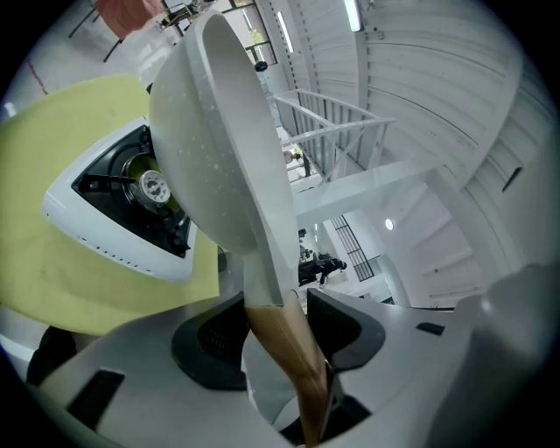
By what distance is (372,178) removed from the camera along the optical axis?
96.8cm

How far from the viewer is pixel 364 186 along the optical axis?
95.6cm

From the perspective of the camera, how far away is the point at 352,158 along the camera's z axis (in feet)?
4.319

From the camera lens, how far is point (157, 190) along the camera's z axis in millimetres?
201

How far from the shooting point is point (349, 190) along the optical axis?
0.979 metres

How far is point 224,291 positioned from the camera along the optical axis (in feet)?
3.519

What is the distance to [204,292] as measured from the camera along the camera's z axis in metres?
0.321

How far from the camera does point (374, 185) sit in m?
0.932
